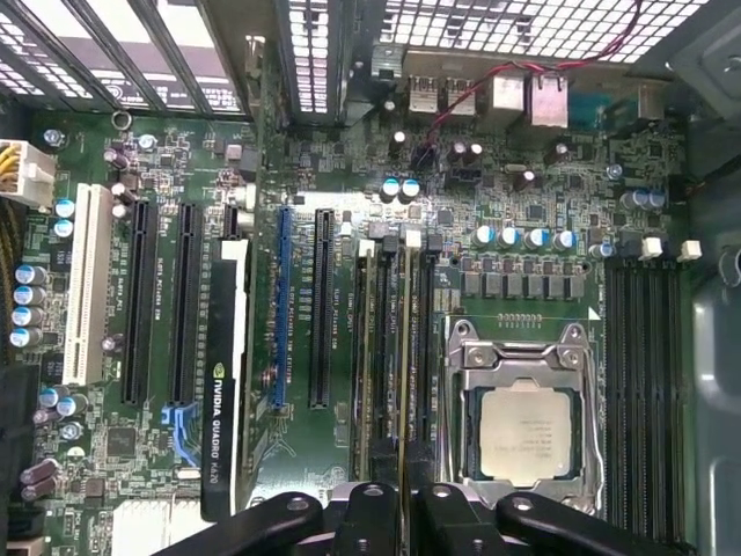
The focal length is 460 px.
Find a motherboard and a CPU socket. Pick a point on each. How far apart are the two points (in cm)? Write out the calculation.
Motherboard: pixel (309, 312), depth ~ 21.4 cm
CPU socket: pixel (518, 431), depth ~ 21.1 cm
Gap across the image ~ 11.1 cm
Depth gap = 21.4 - 21.1 = 0.3 cm
Distance = sqrt(gap across the image**2 + depth gap**2) = sqrt(11.1**2 + 0.3**2) = 11.1 cm
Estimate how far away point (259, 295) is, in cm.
15.3
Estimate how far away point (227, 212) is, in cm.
20.6
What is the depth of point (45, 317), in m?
0.201
